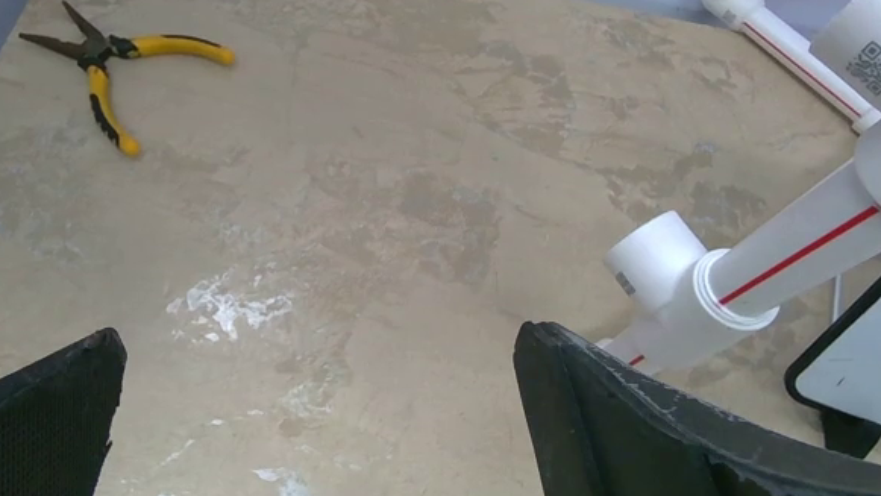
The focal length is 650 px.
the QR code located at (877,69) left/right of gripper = right
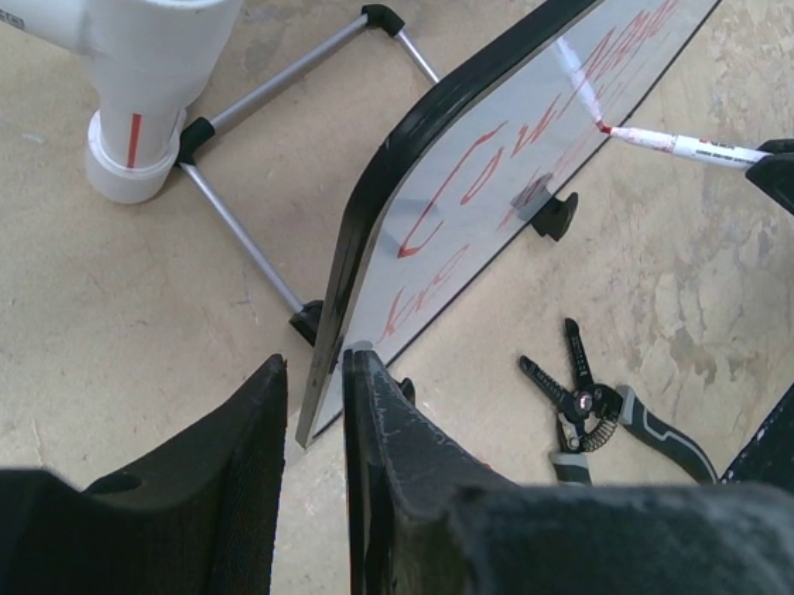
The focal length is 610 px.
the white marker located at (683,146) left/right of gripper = right
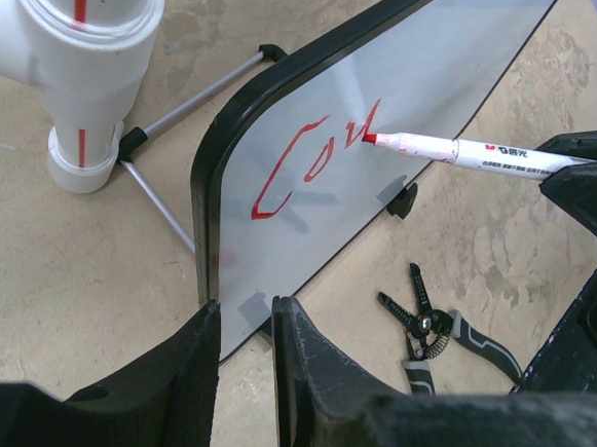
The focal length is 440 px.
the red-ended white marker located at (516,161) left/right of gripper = right
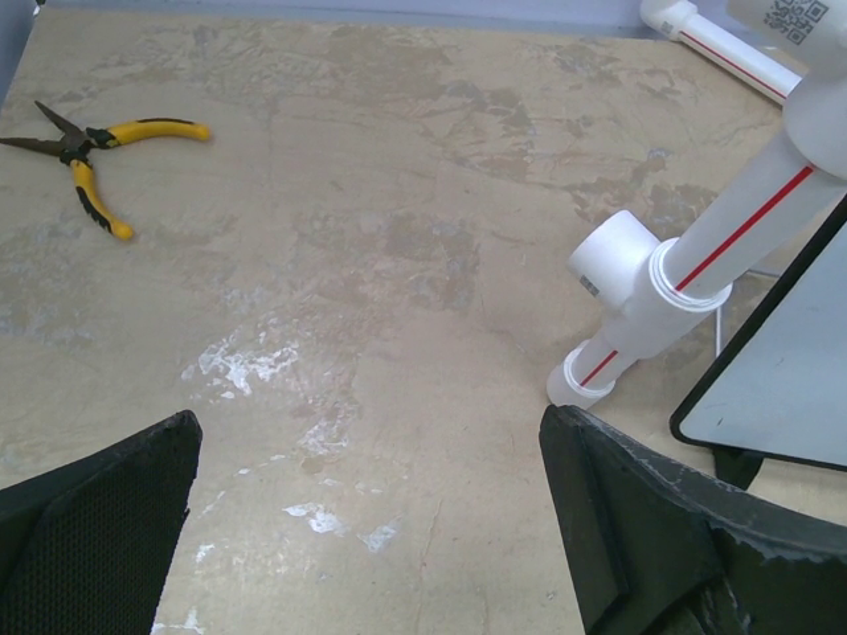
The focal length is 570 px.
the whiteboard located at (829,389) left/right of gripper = right
